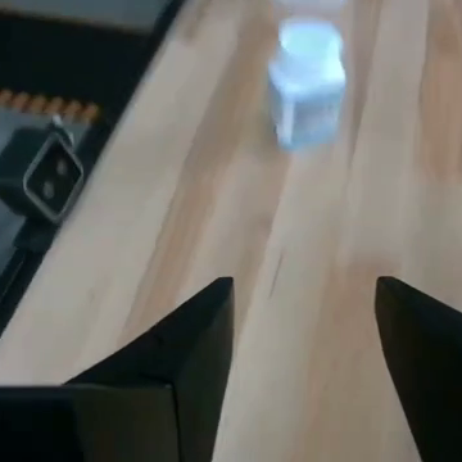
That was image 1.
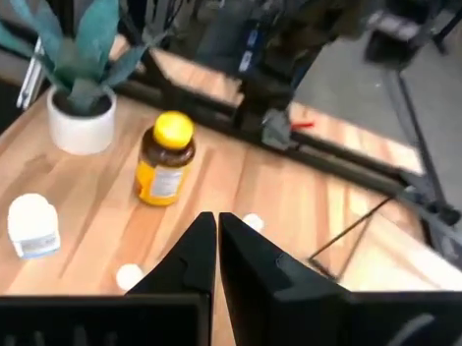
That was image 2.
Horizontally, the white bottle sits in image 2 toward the left.
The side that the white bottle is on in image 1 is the right.
